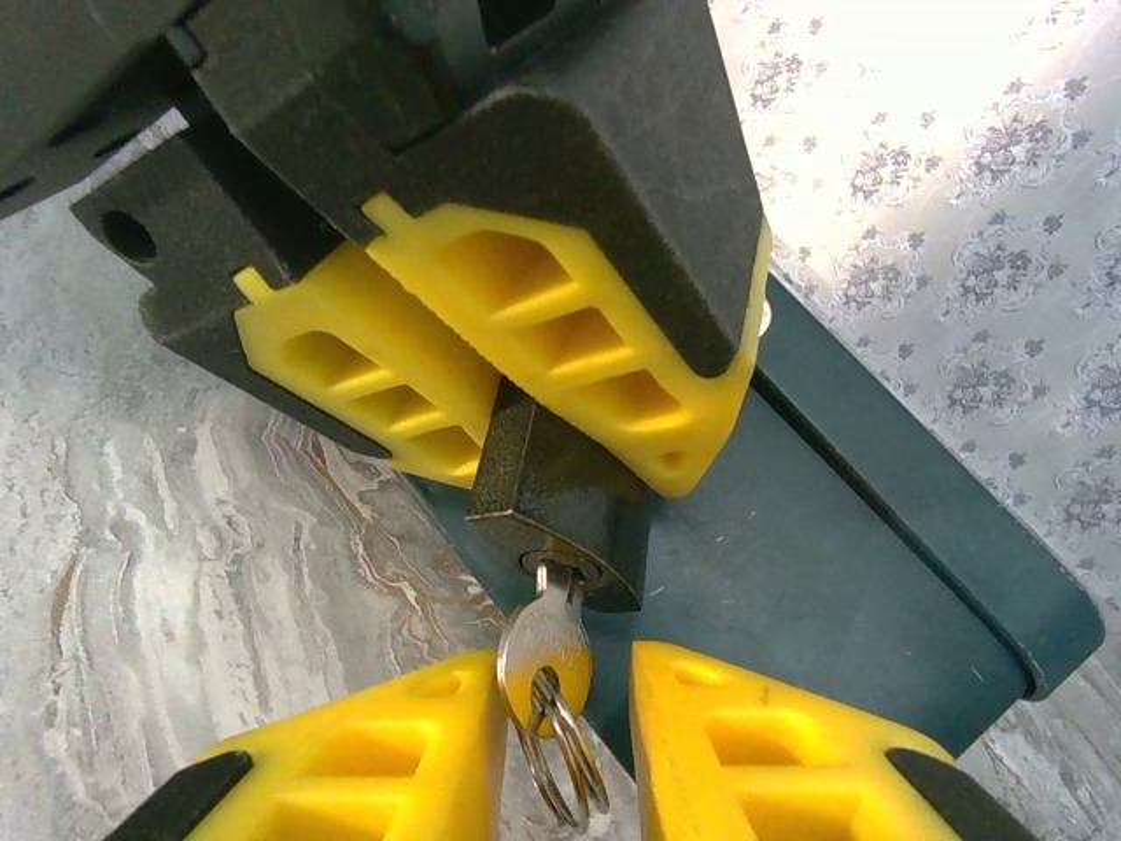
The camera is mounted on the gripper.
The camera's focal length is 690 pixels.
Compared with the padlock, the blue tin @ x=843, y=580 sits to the right in the photo.
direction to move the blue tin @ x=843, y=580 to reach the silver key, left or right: left
